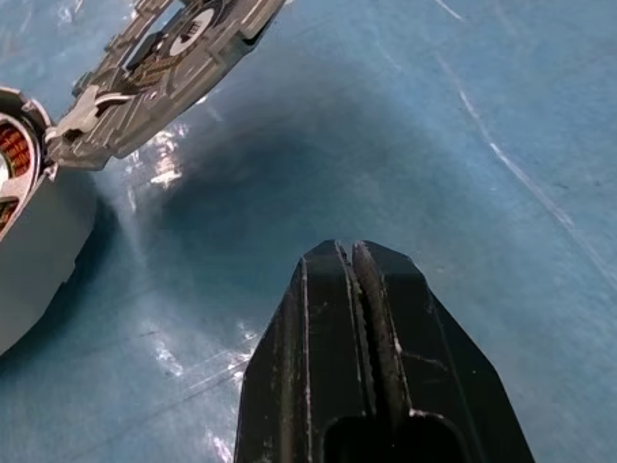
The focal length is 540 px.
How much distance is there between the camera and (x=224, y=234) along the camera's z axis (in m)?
0.16

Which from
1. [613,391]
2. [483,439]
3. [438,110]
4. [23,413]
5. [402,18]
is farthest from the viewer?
[402,18]

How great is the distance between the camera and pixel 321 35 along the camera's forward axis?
0.21m

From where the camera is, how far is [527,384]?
12.1 centimetres

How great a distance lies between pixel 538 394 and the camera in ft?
0.39

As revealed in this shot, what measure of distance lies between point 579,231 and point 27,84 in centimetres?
22.6

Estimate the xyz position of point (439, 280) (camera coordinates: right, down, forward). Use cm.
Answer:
(3.4, 1.3, 13.9)

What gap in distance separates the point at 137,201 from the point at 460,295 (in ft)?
0.35

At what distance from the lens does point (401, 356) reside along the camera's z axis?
2.61 inches

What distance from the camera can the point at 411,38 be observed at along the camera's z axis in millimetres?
200

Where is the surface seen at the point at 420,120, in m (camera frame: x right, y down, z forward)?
(0.036, -0.036, 0.174)

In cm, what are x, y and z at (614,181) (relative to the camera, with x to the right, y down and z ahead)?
(8.4, -1.4, 14.8)

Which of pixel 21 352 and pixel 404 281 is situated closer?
pixel 404 281

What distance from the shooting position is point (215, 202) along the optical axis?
16.9 centimetres

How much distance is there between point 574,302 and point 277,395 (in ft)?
0.31

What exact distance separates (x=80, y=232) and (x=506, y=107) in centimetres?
13.5

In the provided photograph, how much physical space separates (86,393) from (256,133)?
9.7 centimetres

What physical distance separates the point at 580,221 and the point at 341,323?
9.9cm

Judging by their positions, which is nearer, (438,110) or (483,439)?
(483,439)

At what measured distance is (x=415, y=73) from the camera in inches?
7.39

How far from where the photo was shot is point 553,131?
0.530ft

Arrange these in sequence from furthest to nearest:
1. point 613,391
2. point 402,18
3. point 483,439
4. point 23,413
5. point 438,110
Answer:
point 402,18 → point 438,110 → point 23,413 → point 613,391 → point 483,439

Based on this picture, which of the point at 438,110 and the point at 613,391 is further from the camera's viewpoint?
the point at 438,110
